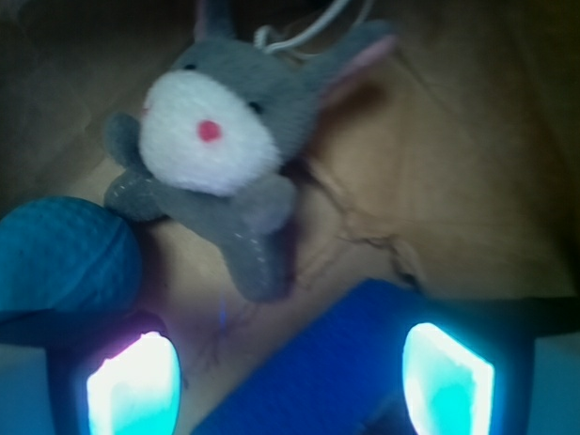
| the point at column 100, row 271 depth (centimetres) | 7.3 |
| nearer the camera, the point at column 499, row 54 or the point at column 44, row 259 | point at column 44, row 259 |
| camera-to-point at column 517, row 94 distance (centimetres) | 9.4 |
| distance from camera to the point at column 423, row 55 (centimetres) | 10.2 |
| distance camera to the point at column 364, row 62 (centimetres) | 7.3 |
| the point at column 206, row 83 z distance from camera (centimetres) | 6.4 |
